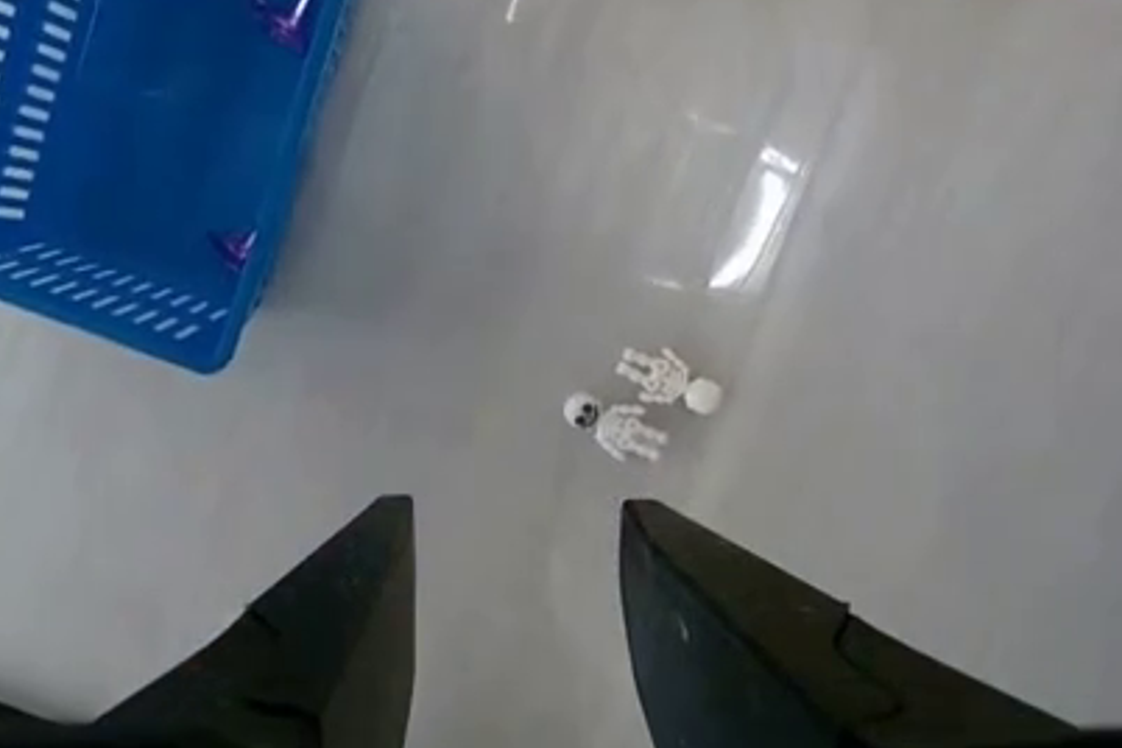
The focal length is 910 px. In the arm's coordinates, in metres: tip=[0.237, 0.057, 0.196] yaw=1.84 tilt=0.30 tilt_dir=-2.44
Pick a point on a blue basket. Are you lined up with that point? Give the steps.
Blue basket: at (115, 115)
Going straight down, the gripper lands at: (546, 390)
Gap right in the picture ~ -0.149 m
Gap up in the picture ~ 0.095 m
Picture right, in the arm's axes = (cos(yaw), sin(yaw)) = (cos(1.84), sin(1.84)) = (-0.266, 0.964)
Picture up, in the arm's axes = (-sin(yaw), cos(yaw)) = (-0.964, -0.266)
Move = gap right * picture right + gap up * picture up = -0.149 * (-0.266, 0.964) + 0.095 * (-0.964, -0.266) = (-0.052, -0.169) m
Goal = tip + move = (0.237, 0.057) + (-0.052, -0.169) = (0.185, -0.112) m
Length of the move = sqrt((-0.052)**2 + (-0.169)**2) = 0.177 m
Lined up (within 0.02 m)? 0.177 >= 0.02, so no
